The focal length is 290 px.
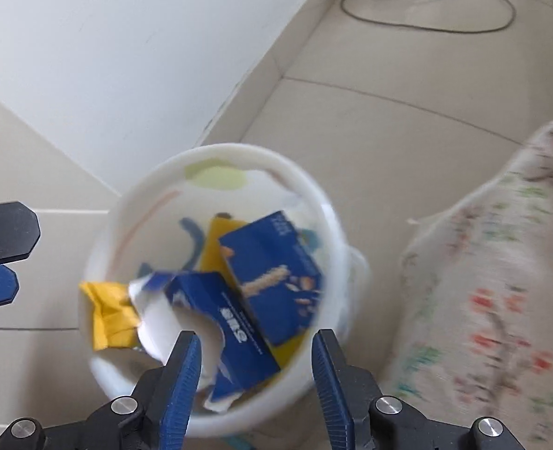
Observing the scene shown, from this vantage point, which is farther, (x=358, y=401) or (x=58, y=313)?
(x=58, y=313)

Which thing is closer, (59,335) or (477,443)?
(477,443)

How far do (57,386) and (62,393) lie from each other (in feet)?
0.044

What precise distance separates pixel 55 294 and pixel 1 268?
165 mm

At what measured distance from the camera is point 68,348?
0.781ft

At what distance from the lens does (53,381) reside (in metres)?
0.219

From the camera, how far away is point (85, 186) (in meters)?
0.232

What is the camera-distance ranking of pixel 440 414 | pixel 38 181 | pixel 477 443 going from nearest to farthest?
pixel 477 443
pixel 440 414
pixel 38 181

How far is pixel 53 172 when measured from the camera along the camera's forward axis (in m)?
0.199

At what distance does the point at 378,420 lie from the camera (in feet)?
0.195

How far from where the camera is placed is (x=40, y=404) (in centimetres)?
20.2

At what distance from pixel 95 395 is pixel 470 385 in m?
0.380

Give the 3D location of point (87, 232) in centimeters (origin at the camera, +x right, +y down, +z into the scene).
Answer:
(-17.9, 0.4, 24.4)

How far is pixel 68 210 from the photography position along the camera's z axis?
8.68 inches

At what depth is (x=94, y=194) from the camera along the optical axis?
9.55 inches

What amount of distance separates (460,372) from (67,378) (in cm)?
35.4

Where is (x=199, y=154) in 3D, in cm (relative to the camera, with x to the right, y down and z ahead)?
(-5.4, -5.1, 20.3)

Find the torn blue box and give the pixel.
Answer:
(229, 328)

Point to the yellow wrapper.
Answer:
(108, 312)
